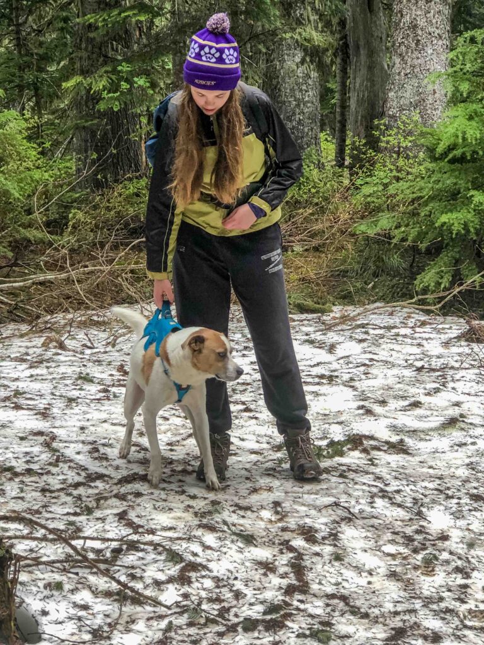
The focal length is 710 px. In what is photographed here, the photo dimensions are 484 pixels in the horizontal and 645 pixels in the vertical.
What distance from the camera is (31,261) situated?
863 centimetres

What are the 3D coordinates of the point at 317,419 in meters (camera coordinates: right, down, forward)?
(0.56, 0.72, 5.27)

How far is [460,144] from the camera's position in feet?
25.5

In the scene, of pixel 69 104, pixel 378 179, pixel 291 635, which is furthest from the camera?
pixel 69 104

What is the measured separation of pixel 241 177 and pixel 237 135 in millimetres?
214

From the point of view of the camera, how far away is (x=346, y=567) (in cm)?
321

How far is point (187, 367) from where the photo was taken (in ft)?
11.8

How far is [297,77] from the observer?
11.7 meters

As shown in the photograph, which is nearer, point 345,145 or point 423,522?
point 423,522

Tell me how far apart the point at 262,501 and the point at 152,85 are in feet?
27.0

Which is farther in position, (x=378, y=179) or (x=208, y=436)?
(x=378, y=179)

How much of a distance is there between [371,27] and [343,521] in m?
13.2

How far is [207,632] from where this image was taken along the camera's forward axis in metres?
2.65

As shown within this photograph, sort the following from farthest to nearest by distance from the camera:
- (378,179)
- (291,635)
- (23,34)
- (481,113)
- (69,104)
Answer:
(23,34), (69,104), (378,179), (481,113), (291,635)

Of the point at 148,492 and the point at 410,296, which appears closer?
the point at 148,492

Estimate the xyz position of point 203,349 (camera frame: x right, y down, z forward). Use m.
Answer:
(-0.20, 0.14, 3.58)

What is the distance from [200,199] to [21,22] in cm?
1211

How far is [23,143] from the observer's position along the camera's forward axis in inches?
381

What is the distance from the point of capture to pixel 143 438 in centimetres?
483

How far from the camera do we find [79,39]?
1131cm

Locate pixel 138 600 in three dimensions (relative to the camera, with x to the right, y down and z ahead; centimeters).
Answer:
(-41, 109, 278)

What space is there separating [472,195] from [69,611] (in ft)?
21.2

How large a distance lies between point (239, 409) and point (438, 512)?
2.05 metres
